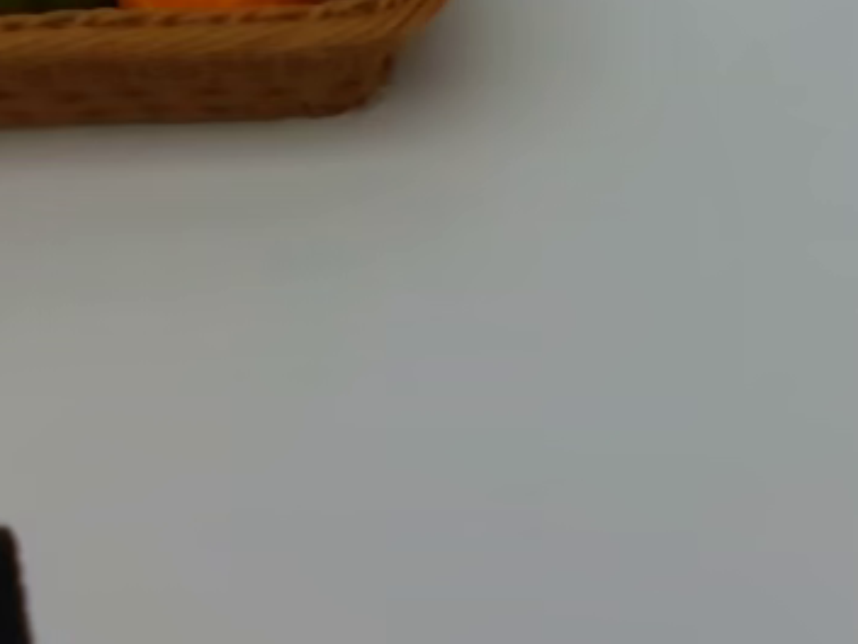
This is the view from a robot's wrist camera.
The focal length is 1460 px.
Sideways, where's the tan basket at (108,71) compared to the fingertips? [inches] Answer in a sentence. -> The TCP must translate sideways to align with the tan basket at (108,71), by 6 inches left.
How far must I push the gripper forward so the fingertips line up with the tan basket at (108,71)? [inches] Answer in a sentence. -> The approach-axis offset between the TCP and the tan basket at (108,71) is 15 inches.
